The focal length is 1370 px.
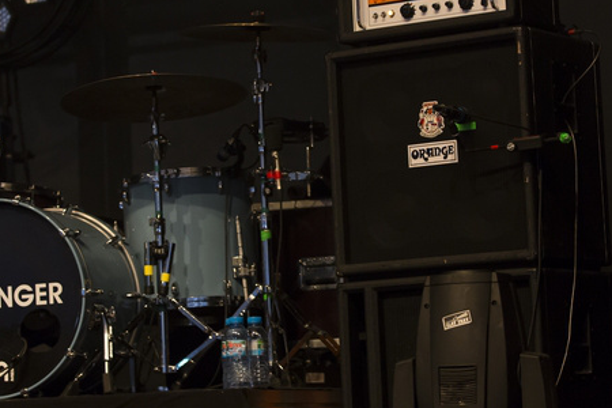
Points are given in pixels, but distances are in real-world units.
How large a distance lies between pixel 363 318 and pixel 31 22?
122 inches

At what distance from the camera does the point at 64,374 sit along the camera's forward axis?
4.92m

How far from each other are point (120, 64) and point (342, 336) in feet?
9.02

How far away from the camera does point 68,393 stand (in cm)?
489

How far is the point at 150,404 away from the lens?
4213 mm

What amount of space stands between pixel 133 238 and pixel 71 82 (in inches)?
47.0

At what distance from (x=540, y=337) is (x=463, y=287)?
1.24 feet

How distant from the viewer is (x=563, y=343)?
392cm

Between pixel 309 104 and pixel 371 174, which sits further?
pixel 309 104

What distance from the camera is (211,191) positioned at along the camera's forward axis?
554 centimetres

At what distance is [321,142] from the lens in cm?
595

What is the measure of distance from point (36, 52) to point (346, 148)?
2.85m

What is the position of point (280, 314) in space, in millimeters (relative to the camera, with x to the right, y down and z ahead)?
(-100, 443, 5471)

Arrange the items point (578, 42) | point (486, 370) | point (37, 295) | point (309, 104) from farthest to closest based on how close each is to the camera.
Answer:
point (309, 104)
point (37, 295)
point (578, 42)
point (486, 370)

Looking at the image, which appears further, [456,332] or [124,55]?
[124,55]

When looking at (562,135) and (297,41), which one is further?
(297,41)

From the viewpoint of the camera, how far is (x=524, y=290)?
389 cm

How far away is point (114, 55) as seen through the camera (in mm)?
6447

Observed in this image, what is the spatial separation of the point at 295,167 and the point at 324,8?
2.38 feet

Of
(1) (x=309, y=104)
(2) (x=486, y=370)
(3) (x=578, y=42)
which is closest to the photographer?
(2) (x=486, y=370)

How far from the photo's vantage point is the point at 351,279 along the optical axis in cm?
409

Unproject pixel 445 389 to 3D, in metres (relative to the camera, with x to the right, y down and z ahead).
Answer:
(0.36, 0.48, 3.50)

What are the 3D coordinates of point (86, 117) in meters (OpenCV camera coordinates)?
(-0.90, -0.35, 5.62)
